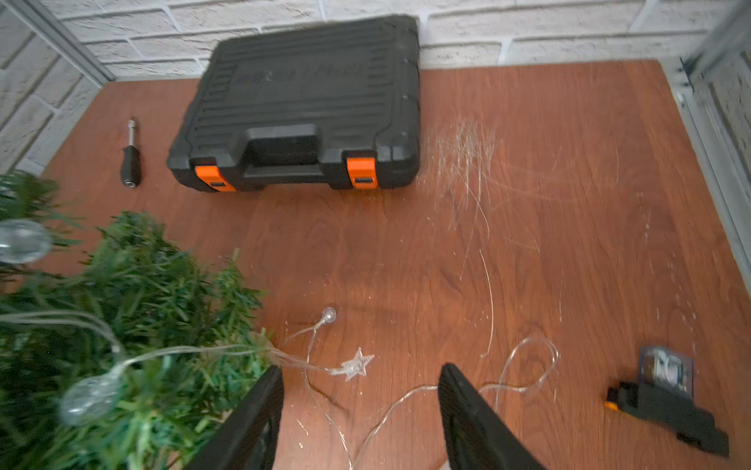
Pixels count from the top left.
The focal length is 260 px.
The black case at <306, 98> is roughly 35.6 cm across.
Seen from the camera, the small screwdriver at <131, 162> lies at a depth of 48.7 cm.
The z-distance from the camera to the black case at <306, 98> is 38.0 cm.
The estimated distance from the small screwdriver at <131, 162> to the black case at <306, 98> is 36.8 cm.
